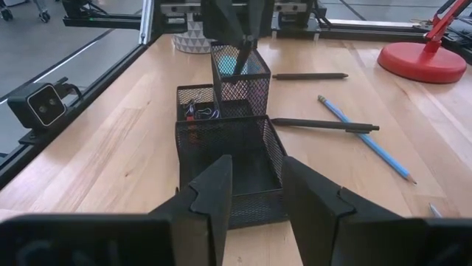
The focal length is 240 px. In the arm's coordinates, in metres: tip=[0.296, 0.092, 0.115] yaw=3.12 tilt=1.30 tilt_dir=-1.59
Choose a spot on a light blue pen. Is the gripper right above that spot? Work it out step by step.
Light blue pen: pixel (369, 140)
Going straight down, the gripper lands: below the picture
Gap right in the picture ≈ 0.160 m
Gap up in the picture ≈ 0.170 m
Picture right, in the arm's axes = (cos(yaw), sin(yaw)) = (cos(3.12), sin(3.12)) = (-1.000, 0.022)
Picture up, in the arm's axes = (-sin(yaw), cos(yaw)) = (-0.022, -1.000)
Move = gap right * picture right + gap up * picture up = 0.160 * (-1.000, 0.022) + 0.170 * (-0.022, -1.000) = (-0.164, -0.166) m
Goal = tip + move = (0.296, 0.092) + (-0.164, -0.166) = (0.132, -0.074) m
Distance to move = sqrt((-0.164)^2 + (-0.166)^2) = 0.233 m
Lined up (within 0.02 m)? 0.233 >= 0.02, so no
